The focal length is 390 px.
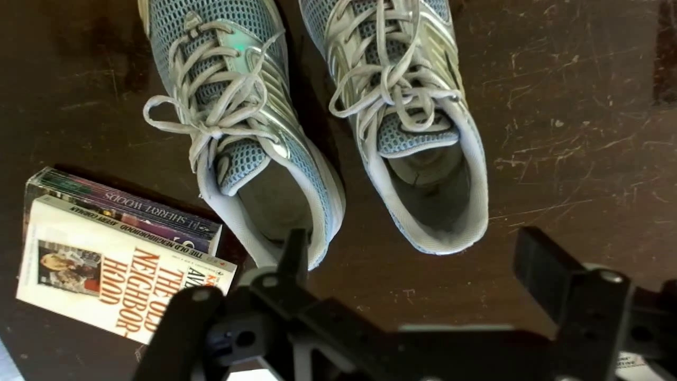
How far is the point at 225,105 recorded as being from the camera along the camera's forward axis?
23.2 centimetres

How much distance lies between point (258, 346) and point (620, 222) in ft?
1.22

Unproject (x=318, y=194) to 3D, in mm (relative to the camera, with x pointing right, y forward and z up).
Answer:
(-15, 261, -1)

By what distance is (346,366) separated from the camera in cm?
8.1

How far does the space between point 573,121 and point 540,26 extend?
0.272 ft

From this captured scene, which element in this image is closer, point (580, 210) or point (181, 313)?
point (181, 313)

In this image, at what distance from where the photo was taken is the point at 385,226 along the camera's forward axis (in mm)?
371

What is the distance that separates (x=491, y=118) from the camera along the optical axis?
1.083 feet

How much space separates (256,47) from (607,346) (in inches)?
9.41

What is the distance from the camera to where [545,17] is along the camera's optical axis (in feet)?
0.99

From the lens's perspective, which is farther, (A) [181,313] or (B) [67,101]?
(B) [67,101]

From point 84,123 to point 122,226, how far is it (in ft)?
0.33

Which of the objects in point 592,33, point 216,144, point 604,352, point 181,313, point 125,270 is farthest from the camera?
point 125,270

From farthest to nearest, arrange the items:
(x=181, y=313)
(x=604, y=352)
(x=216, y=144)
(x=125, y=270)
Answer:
(x=125, y=270) > (x=216, y=144) > (x=181, y=313) > (x=604, y=352)

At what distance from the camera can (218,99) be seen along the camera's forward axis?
0.771 feet

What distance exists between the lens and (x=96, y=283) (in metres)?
0.35

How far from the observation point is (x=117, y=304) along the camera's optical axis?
0.36m

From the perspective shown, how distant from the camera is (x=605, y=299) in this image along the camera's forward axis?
101mm

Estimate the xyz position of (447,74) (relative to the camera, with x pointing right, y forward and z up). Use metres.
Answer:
(0.064, 0.236, 0.072)

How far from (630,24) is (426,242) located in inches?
9.52

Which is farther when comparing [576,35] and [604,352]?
[576,35]

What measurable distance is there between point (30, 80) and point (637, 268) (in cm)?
58.6

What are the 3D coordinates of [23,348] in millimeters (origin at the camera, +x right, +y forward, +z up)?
(-370, 453, -181)
